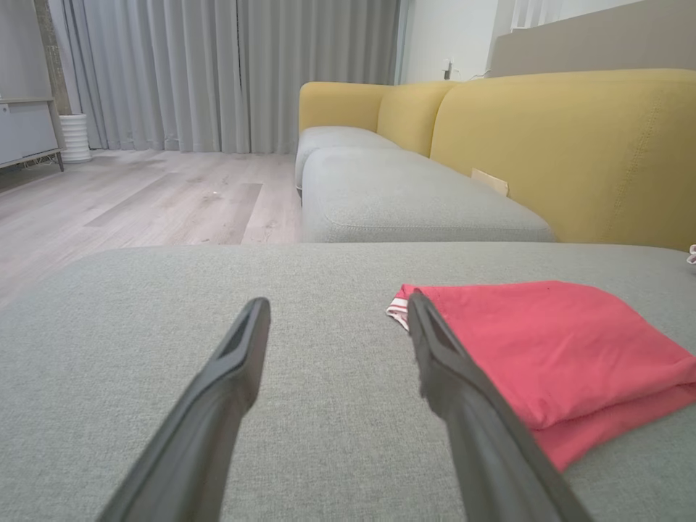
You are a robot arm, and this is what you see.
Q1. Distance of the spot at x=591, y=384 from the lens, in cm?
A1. 23.9 cm

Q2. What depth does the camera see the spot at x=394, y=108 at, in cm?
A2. 235.0 cm

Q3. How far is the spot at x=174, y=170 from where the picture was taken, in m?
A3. 2.710 m

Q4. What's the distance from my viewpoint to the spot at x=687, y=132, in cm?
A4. 66.8 cm

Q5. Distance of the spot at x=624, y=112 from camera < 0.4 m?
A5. No

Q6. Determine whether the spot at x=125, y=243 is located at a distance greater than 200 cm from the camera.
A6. No

